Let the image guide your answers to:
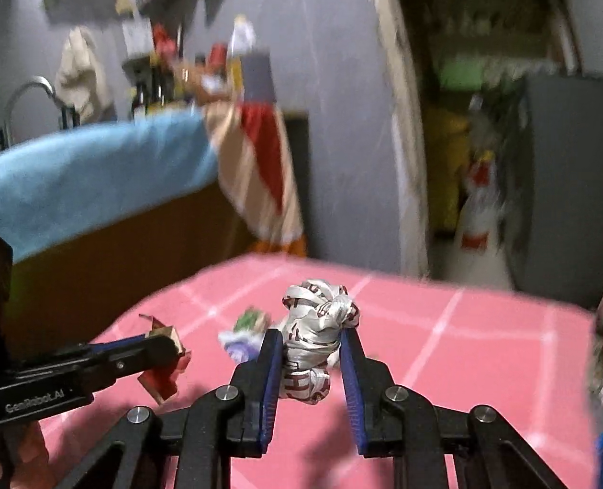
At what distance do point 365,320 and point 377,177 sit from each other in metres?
0.450

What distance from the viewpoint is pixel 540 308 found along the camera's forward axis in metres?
0.207

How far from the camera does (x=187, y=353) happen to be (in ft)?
0.558

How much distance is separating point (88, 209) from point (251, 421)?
33.5cm

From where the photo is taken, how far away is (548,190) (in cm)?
67.6

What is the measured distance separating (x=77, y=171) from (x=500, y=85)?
1.746m

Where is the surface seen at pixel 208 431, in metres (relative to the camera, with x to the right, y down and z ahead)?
(-0.023, 0.045, 0.059)

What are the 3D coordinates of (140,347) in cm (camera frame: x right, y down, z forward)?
(-9.1, 5.7, 14.1)

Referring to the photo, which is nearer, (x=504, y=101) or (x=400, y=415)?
(x=400, y=415)

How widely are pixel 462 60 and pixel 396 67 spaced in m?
1.291

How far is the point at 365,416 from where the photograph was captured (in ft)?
0.211

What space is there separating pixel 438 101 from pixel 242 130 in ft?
4.816

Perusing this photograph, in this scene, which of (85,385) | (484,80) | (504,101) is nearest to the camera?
(85,385)

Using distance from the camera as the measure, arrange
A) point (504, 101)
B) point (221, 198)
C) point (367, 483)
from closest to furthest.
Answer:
1. point (367, 483)
2. point (221, 198)
3. point (504, 101)

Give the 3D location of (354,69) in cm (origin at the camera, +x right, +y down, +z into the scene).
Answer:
(11.5, -39.3, 56.7)

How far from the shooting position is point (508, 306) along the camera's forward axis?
0.233m

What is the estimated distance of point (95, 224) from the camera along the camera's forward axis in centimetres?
29.2

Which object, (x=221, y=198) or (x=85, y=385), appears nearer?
(x=85, y=385)

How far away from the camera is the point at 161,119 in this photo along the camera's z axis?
0.364m

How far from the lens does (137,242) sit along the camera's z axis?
353mm

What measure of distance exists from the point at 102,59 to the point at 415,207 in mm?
1035

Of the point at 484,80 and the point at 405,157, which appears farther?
the point at 484,80

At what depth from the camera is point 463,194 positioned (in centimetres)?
136.5
